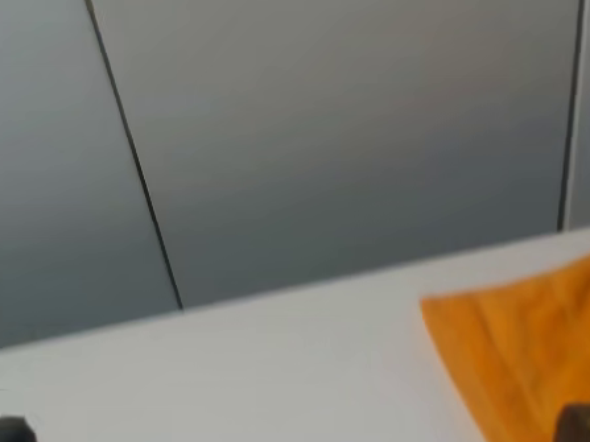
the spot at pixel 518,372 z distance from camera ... 54 cm
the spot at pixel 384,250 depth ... 78 cm
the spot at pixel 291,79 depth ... 65 cm
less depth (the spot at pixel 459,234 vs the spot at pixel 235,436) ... the spot at pixel 235,436
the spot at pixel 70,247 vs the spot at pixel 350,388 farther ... the spot at pixel 70,247
